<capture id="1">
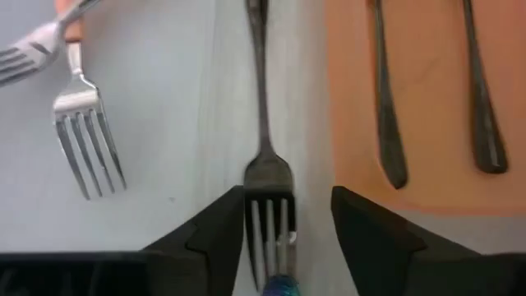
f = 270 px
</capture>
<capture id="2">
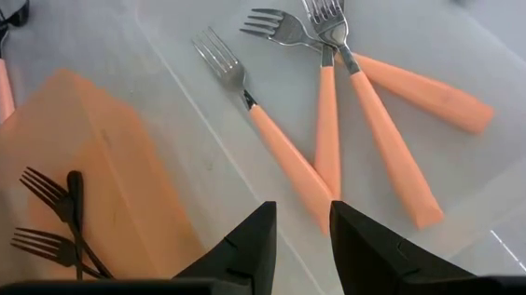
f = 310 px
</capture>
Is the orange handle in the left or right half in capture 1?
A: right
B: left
B: left
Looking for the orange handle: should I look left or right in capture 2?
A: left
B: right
B: right
